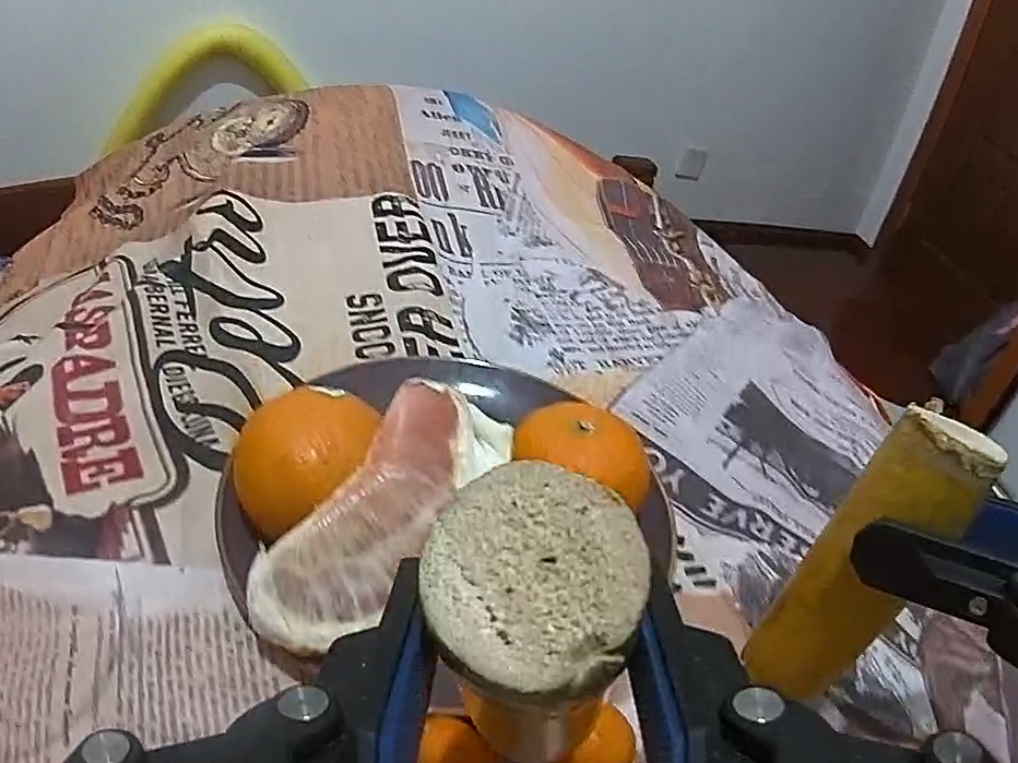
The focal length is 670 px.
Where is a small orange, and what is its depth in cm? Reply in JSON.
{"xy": [584, 439], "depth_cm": 27.4}
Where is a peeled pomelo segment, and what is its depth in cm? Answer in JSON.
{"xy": [323, 582], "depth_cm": 21.1}
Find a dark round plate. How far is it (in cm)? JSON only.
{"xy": [506, 395], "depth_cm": 34.1}
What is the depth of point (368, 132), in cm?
55.5
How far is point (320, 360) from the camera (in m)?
0.366
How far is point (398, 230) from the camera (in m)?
0.476
